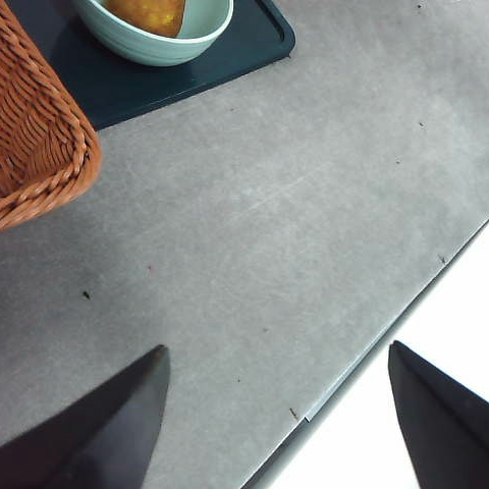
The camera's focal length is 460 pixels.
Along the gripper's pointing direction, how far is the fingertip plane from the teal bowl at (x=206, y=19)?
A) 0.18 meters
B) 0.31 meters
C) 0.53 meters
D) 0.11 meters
B
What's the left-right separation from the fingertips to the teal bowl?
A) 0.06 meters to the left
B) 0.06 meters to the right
A
